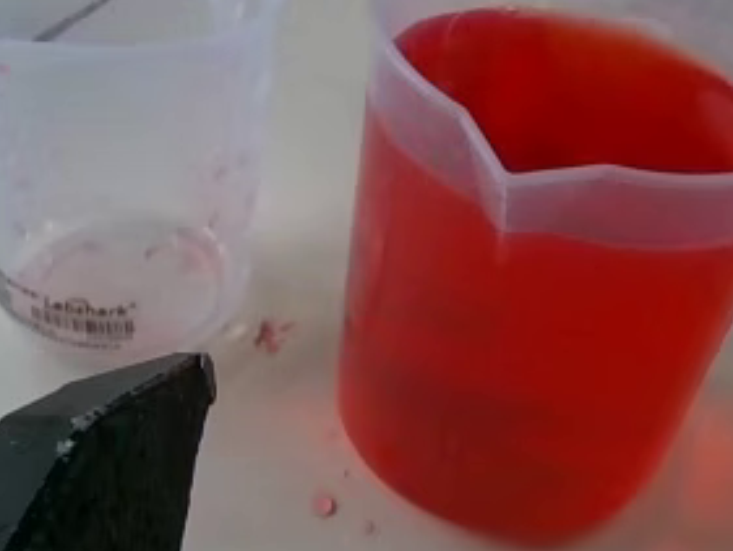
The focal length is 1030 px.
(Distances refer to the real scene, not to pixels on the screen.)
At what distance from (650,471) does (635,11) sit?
0.103 metres

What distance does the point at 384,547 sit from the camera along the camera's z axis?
21.5 centimetres

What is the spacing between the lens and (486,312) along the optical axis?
180mm

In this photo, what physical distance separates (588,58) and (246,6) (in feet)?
0.252

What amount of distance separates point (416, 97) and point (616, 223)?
0.039m

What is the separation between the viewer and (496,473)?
20.4 centimetres

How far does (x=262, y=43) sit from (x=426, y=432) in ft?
0.282

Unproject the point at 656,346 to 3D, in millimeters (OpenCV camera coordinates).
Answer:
(54, 13, 186)

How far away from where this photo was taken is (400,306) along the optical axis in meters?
0.193

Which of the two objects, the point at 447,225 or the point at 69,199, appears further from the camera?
the point at 69,199

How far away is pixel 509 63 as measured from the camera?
8.93 inches

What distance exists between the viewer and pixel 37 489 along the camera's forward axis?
70mm

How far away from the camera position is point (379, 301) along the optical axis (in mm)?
199

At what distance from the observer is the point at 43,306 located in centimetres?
23.7

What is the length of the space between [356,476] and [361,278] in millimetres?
50

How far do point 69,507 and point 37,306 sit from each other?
17.4cm

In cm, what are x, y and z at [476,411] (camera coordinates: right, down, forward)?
(2.1, 2.6, 19.5)

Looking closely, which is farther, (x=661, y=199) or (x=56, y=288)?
(x=56, y=288)

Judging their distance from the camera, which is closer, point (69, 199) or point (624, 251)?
point (624, 251)

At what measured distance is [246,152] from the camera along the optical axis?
0.231m

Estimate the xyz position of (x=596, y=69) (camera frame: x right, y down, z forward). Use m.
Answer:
(0.051, -0.046, 0.227)
